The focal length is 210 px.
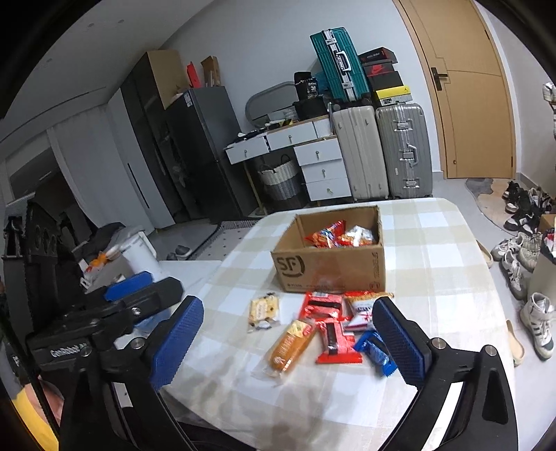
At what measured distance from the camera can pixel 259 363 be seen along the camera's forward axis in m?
0.34

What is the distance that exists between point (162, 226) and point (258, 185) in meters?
2.24

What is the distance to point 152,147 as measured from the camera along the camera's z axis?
2478mm

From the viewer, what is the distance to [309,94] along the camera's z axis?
58.84 inches

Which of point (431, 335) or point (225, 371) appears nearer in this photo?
point (431, 335)

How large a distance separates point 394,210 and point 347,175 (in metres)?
1.26

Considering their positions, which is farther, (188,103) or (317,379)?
(188,103)

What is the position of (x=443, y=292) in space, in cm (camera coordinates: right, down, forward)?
(29.8, 9.9, 32.1)

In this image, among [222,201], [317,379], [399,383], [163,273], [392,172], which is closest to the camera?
[399,383]

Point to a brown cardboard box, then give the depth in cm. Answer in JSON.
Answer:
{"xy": [329, 267], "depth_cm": 38.0}

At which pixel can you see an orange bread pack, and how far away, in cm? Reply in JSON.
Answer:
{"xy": [289, 343], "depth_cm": 32.8}

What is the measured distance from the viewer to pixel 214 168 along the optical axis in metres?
2.19

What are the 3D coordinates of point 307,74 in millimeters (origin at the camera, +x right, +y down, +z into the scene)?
(161, -1425, 1419)

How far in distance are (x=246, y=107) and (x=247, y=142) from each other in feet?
2.45

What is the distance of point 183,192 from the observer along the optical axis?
2.71m

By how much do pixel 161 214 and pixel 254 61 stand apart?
281.9cm

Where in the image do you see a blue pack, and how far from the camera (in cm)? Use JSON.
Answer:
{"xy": [375, 352], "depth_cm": 26.6}

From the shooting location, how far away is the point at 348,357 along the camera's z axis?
0.952 feet

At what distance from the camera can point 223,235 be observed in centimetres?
229.8

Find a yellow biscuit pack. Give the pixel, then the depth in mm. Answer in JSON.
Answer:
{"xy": [264, 311], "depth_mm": 430}

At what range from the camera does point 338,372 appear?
281mm
